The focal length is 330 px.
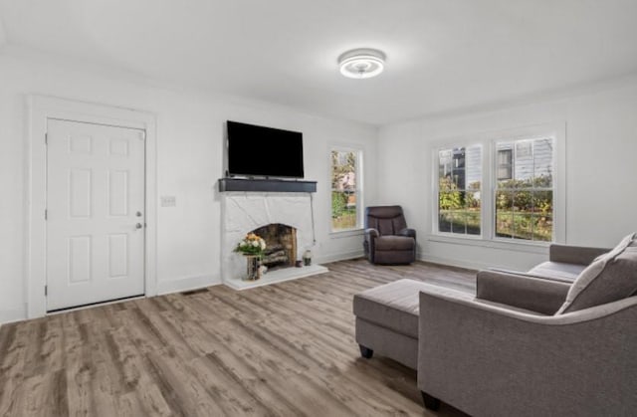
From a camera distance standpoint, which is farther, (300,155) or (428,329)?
(300,155)

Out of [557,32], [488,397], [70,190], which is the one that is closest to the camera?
[488,397]

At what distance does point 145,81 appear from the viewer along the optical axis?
12.8ft

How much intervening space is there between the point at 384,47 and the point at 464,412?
2995 mm

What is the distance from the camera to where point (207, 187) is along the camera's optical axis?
4.49 meters

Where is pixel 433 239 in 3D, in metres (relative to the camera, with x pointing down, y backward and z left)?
(0.57, -5.98, -2.11)

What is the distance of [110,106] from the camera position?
370 cm

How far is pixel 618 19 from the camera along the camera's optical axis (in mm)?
2654

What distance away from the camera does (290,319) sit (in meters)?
3.20

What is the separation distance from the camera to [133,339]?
9.06 feet

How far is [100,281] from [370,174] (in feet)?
16.1

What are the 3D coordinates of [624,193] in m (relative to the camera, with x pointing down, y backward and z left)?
(-0.19, -4.07, -3.82)

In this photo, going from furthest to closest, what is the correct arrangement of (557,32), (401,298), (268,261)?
(268,261), (557,32), (401,298)

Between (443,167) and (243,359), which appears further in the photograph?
(443,167)

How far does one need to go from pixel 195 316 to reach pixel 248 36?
2.74m

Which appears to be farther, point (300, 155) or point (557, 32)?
point (300, 155)

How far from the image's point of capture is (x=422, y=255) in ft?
20.2

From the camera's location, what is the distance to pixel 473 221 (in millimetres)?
5562

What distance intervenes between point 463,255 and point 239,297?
381cm

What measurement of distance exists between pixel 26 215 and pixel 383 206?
525 centimetres

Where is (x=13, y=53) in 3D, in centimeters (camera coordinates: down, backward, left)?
(-150, -314, 294)

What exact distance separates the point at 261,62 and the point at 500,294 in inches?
122

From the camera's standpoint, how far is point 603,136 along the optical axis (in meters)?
4.19
